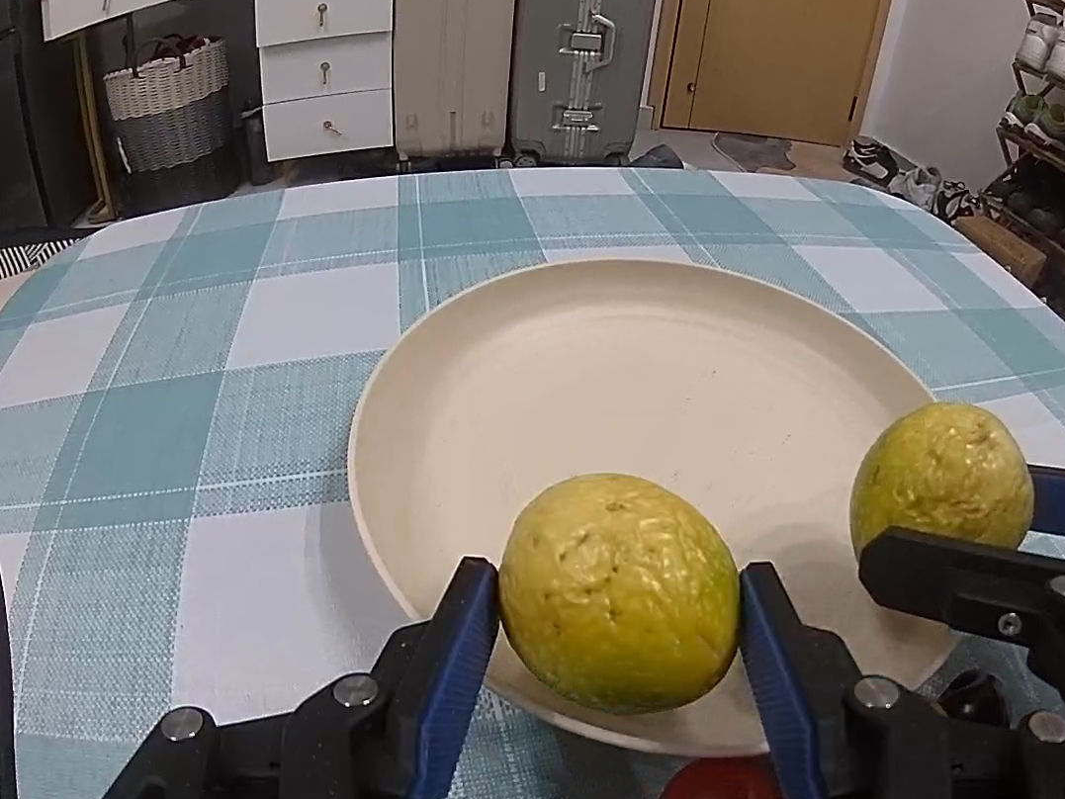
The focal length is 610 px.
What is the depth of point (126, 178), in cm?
128.8
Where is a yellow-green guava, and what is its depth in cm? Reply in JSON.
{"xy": [619, 593], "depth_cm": 10.7}
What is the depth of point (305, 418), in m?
0.224
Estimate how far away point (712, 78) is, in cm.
210.2
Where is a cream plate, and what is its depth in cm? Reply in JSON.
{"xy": [634, 390], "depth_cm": 25.2}
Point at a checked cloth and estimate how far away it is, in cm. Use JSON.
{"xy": [137, 409], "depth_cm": 21.1}
